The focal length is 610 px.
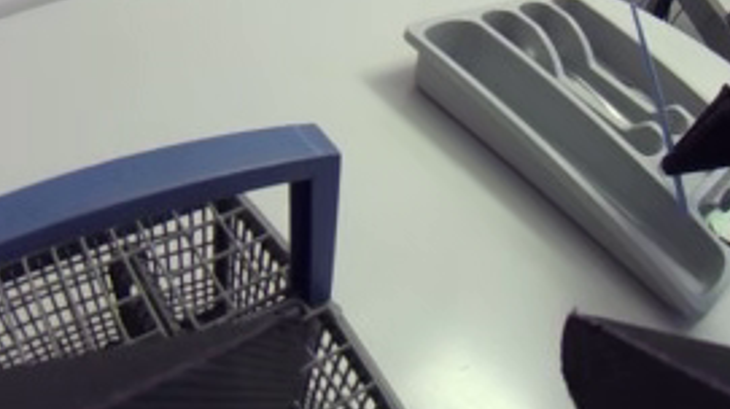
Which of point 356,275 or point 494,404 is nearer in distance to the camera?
point 494,404

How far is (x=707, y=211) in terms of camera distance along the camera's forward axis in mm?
515

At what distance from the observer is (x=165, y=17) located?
1.891 ft

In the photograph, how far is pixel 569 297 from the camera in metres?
0.435

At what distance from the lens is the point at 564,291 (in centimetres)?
43.7

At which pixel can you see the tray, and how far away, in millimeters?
(513, 79), 563 millimeters

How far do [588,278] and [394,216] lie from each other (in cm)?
15.9

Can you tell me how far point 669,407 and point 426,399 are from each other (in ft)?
1.016

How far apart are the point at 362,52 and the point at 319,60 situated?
1.96 inches

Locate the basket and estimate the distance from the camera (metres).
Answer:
(1, 302), 0.224 metres

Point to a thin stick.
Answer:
(645,55)

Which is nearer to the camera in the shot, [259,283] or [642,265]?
[259,283]

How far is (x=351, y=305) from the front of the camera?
1.302ft

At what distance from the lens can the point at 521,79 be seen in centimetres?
55.7

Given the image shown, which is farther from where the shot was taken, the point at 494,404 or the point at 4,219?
the point at 494,404

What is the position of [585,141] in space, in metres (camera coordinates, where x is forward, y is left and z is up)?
(0.524, -0.199, 0.057)

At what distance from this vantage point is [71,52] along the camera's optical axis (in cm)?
51.4

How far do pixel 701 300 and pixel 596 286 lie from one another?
84mm

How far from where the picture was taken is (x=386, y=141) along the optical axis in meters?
0.514

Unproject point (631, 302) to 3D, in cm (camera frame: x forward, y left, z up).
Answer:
(44.1, -20.6, -7.9)
